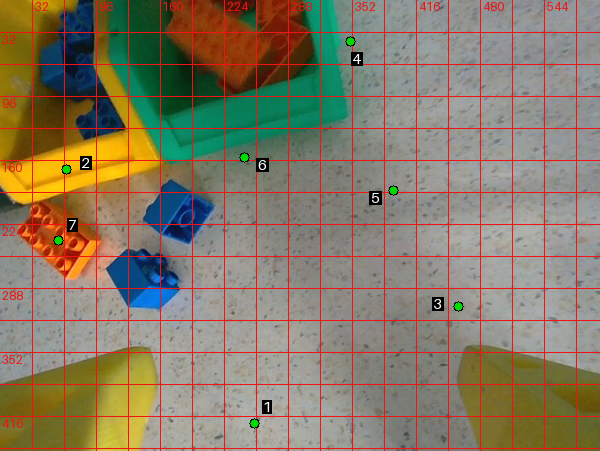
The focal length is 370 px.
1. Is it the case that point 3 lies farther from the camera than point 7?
No
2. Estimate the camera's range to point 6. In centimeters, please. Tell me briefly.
Depth: 25.5 centimetres.
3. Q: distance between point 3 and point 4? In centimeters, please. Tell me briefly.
18.8 centimetres or so.
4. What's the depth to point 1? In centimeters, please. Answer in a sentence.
I'd estimate 21.2 centimetres.
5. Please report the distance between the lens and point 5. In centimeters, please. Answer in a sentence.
Its depth is about 22.2 centimetres.
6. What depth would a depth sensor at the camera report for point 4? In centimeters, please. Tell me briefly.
Roughly 25.5 centimetres from the viewpoint.
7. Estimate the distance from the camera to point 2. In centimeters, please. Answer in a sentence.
Its depth is about 24.3 centimetres.
